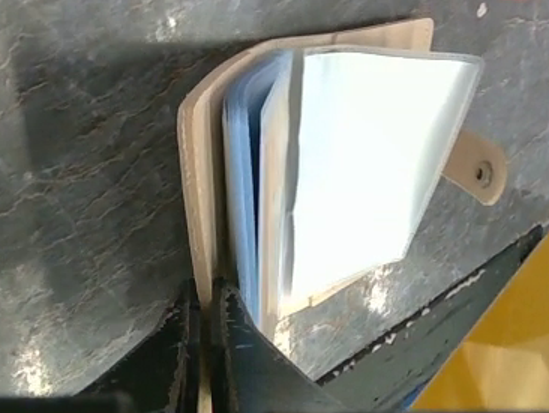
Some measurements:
Work out how much farther point x=386, y=398 lies from the camera than point x=296, y=389 does.
A) 245 mm
B) 134 mm
C) 40 mm
D) 73 mm
Answer: A
Depth to point x=426, y=123, please.
A) 313 mm
B) 141 mm
C) 210 mm
D) 466 mm
Answer: C
how far away is point x=245, y=110 from the camera in this shot
A) 82 mm
B) 130 mm
Answer: B
What's the as-the-crow-flies distance from point x=296, y=389 to point x=245, y=110?
A) 68 mm
B) 144 mm
Answer: A
Is point x=339, y=329 less than 180 mm out from the lens?
A) No
B) Yes
Answer: A
What's the depth to point x=120, y=63?
A) 284 mm
B) 144 mm
Answer: B
